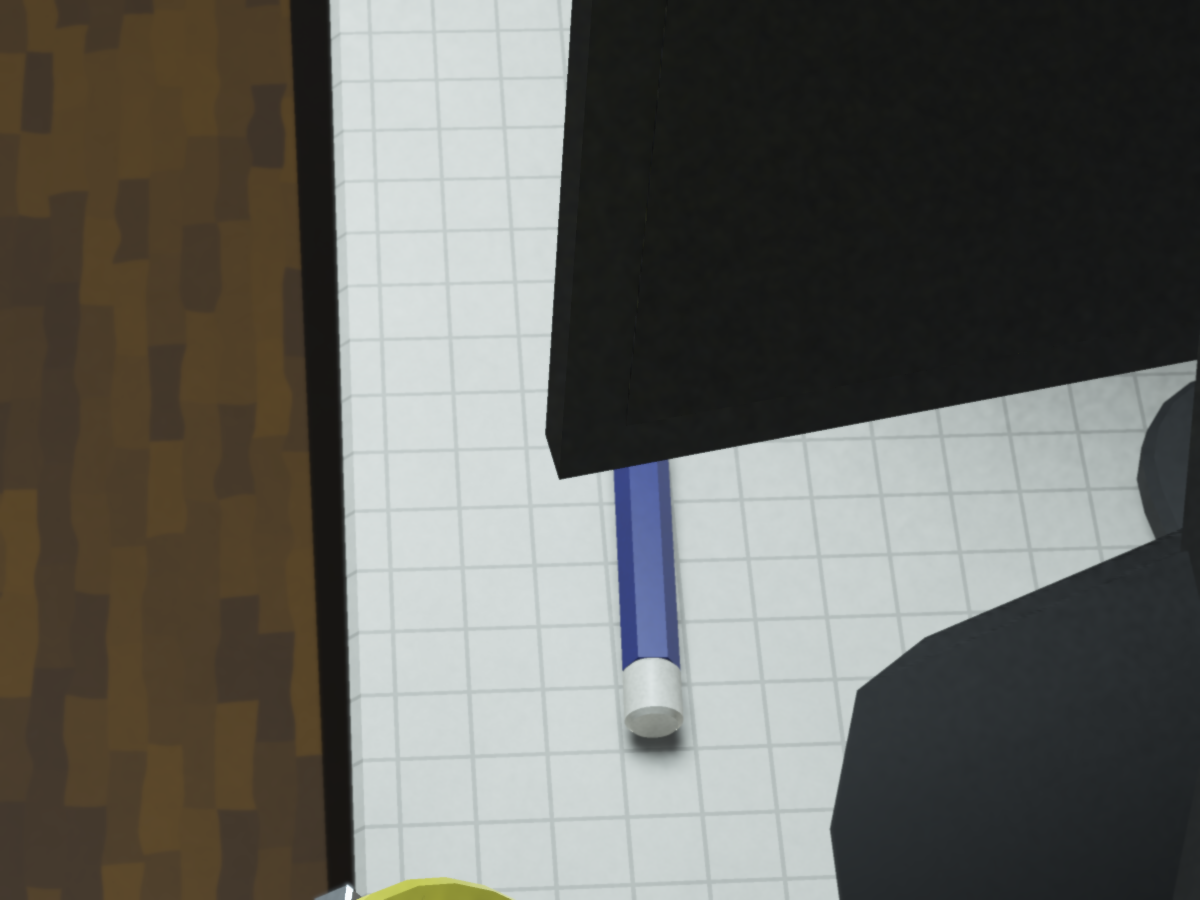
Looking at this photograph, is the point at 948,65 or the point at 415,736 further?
the point at 415,736

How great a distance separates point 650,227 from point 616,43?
36 millimetres

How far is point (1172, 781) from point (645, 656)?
34.4 cm

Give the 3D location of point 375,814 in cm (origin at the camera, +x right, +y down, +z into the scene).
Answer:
(-4.1, 6.7, 58.5)

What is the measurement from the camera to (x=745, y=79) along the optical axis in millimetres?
386

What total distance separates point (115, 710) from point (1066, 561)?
3.612 feet

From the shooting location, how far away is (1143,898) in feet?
0.821

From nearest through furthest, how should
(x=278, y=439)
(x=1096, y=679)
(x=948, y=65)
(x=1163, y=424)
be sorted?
(x=1096, y=679) < (x=948, y=65) < (x=1163, y=424) < (x=278, y=439)

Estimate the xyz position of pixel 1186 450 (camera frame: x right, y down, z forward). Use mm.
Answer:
(115, 0, 629)

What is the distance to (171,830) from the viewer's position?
1.625m

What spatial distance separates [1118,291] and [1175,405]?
0.195m

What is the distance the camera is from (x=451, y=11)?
0.699 meters

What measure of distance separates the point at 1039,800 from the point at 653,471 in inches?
14.20

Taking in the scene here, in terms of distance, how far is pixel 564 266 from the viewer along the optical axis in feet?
1.360

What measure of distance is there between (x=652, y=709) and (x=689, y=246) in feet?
0.632

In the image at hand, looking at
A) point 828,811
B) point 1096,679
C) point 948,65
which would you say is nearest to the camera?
point 1096,679

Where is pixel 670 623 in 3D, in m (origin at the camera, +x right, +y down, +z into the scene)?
(0.013, 0.033, 0.601)

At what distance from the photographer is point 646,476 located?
618 mm

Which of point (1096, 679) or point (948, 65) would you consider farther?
point (948, 65)

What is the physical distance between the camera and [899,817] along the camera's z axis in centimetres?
26.8

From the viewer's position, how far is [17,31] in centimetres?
192.9

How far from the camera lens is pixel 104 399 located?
5.830 ft
